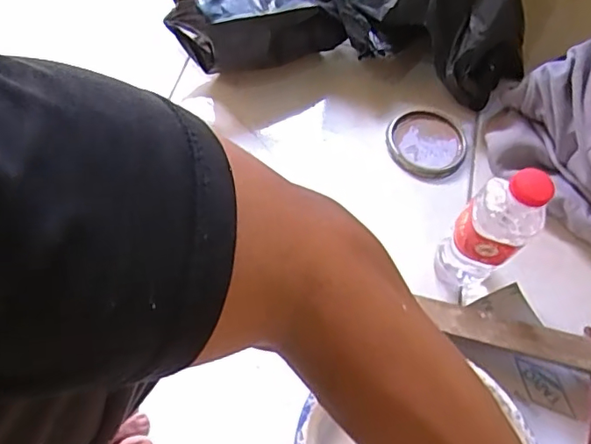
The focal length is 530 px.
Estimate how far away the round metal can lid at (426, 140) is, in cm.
68.7
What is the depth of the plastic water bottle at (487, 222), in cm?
51.6
